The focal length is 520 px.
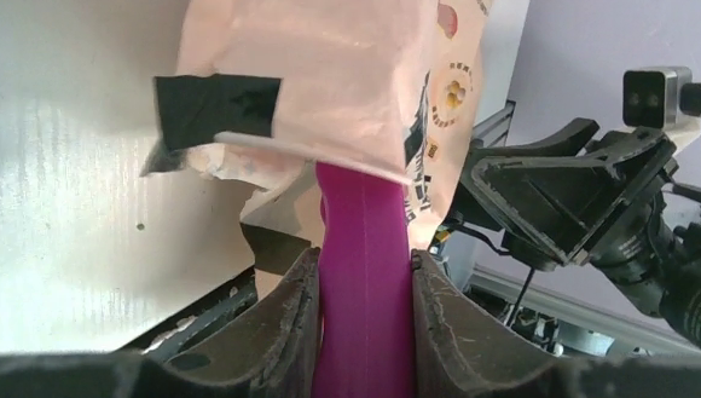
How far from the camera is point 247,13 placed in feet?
0.463

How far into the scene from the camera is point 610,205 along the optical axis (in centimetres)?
31.7

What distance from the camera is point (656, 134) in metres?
0.316

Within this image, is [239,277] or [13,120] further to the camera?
[239,277]

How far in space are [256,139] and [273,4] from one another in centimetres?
3.8

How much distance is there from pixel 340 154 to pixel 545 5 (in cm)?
70.7

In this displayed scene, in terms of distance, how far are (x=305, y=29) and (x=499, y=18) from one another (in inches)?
18.64

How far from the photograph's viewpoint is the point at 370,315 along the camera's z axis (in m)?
0.114

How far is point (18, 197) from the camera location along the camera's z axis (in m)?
0.139

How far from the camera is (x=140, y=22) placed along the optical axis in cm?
15.7

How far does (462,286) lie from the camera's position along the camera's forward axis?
2.759 feet

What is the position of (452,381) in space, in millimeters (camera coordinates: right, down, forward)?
(13, 22, 63)

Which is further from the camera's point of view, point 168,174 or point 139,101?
point 168,174

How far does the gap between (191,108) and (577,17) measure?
0.717m

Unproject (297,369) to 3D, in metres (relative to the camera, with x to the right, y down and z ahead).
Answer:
(-0.008, 0.028, 0.085)

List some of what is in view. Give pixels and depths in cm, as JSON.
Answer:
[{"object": "magenta scoop", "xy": [364, 269], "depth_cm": 12.0}]

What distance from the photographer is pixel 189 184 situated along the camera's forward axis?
0.646 ft
